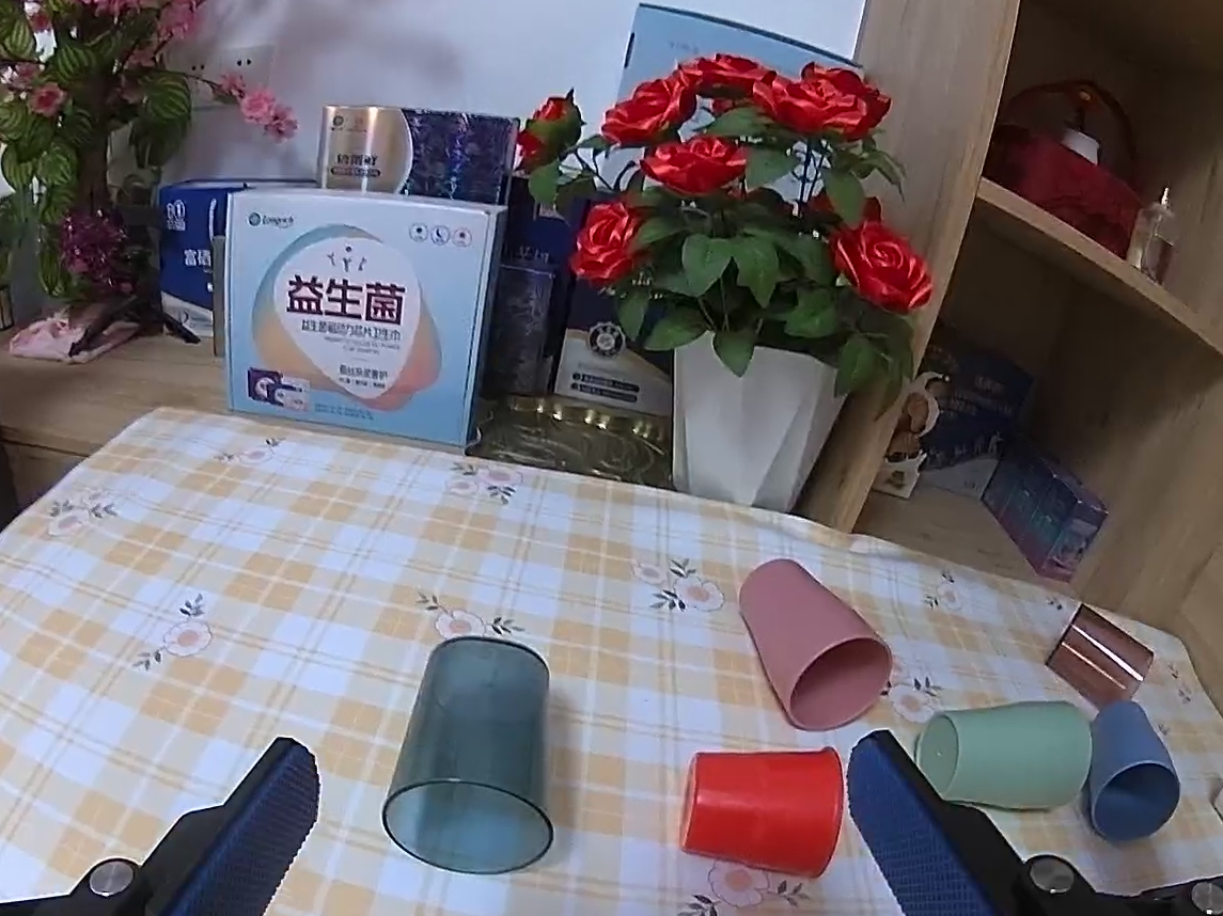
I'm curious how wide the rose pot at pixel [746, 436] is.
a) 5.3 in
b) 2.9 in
a)
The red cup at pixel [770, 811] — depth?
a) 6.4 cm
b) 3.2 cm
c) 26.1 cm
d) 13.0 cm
c)
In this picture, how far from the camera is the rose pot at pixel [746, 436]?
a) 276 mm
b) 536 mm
b)
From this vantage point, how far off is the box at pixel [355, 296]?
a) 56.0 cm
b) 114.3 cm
a)
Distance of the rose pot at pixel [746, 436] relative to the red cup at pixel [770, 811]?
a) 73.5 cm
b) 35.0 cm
b)
